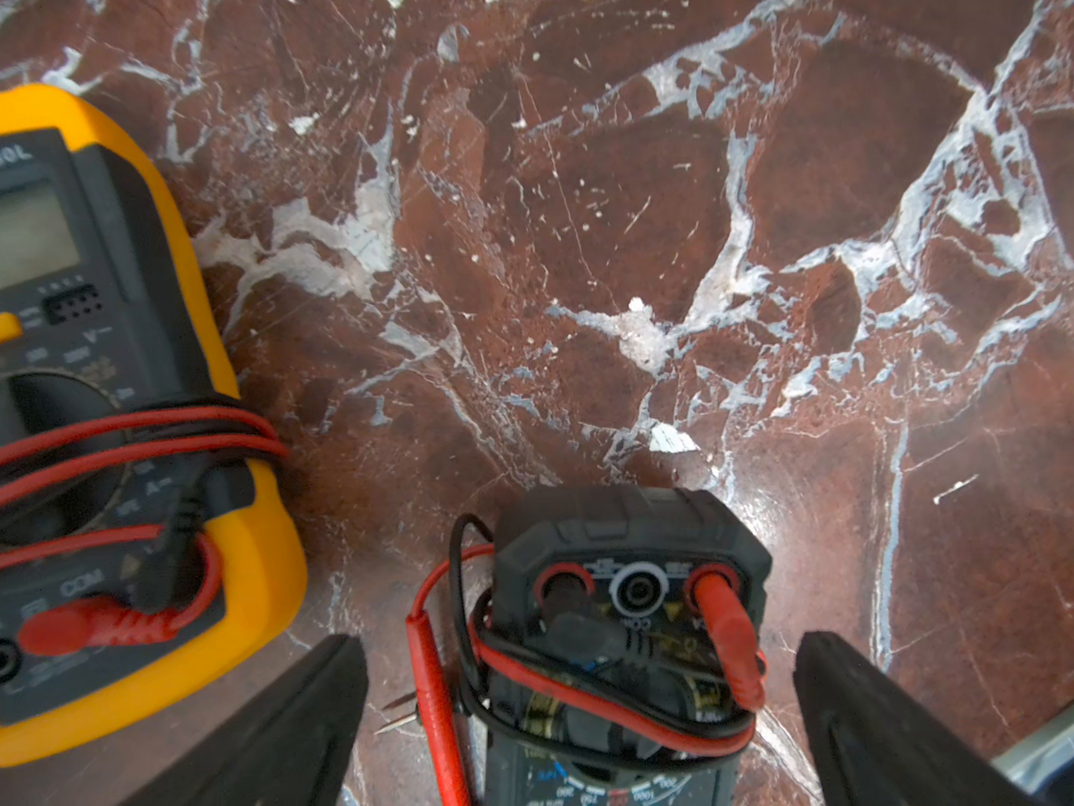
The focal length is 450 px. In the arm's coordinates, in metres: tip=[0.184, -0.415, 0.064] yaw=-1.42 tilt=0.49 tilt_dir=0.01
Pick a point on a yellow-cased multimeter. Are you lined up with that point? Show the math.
Yellow-cased multimeter: pixel (78, 334)
Where the gripper would land: (579, 656)
Error right in the picture ~ -0.115 m
Error up in the picture ~ 0.066 m
Picture right, in the arm's axes = (cos(yaw), sin(yaw)) = (cos(-1.42), sin(-1.42)) = (0.150, -0.989)
Picture up, in the arm's axes = (-sin(yaw), cos(yaw)) = (0.989, 0.150)
Move = error right * picture right + error up * picture up = -0.115 * (0.150, -0.989) + 0.066 * (0.989, 0.150) = (0.048, 0.124) m
New position = tip + move = (0.184, -0.415) + (0.048, 0.124) = (0.232, -0.291) m
Distance to move = sqrt(0.048**2 + 0.124**2) = 0.133 m
Lined up (within 0.02 m)? 0.133 >= 0.02, so no
